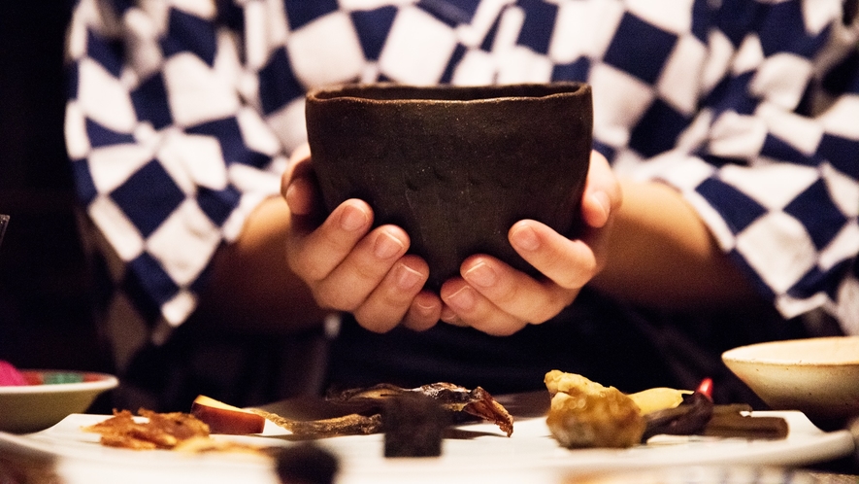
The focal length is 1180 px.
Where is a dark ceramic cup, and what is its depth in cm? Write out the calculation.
Pixel: (455, 162)
Edge pixels: (312, 151), (585, 170)
Apparent size = sqrt((585 - 312)**2 + (170 - 151)**2) = 274 px
Actual size ~ 11.8 cm
Distance = focal length * actual size / apparent size = 1180 * 11.8 / 274 = 50.8 cm
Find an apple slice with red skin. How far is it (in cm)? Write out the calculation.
Pixel: (226, 417)
Edge pixels: (191, 406), (263, 428)
Apparent size = sqrt((263 - 191)**2 + (428 - 406)**2) = 75 px
Actual size ~ 3.2 cm
Distance = focal length * actual size / apparent size = 1180 * 3.2 / 75 = 50.3 cm
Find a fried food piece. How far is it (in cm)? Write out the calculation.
Pixel: (148, 430)
Edge pixels: (83, 431), (208, 428)
Apparent size = sqrt((208 - 83)**2 + (431 - 428)**2) = 125 px
Actual size ~ 4.8 cm
Distance = focal length * actual size / apparent size = 1180 * 4.8 / 125 = 45.3 cm
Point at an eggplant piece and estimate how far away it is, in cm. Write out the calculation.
Pixel: (680, 418)
Edge pixels: (642, 435), (712, 405)
Apparent size = sqrt((712 - 642)**2 + (435 - 405)**2) = 76 px
Actual size ~ 3.1 cm
Distance = focal length * actual size / apparent size = 1180 * 3.1 / 76 = 48.1 cm
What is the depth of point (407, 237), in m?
0.533
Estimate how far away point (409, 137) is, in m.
0.496
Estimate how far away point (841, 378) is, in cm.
48.5
